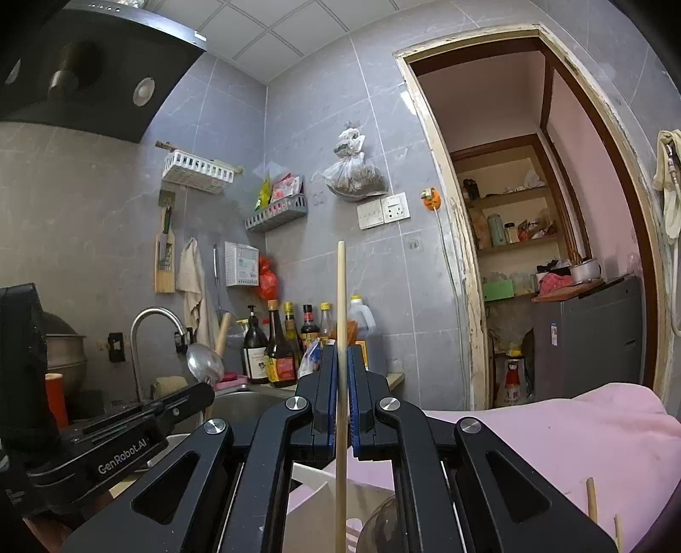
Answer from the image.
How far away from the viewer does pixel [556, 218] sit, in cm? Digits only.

139.5

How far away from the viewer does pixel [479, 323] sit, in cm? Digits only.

64.2

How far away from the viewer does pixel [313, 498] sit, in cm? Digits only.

10.3

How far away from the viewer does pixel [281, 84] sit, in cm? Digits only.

113.4

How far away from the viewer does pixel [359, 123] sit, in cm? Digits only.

85.8

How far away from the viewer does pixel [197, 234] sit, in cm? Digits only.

81.0

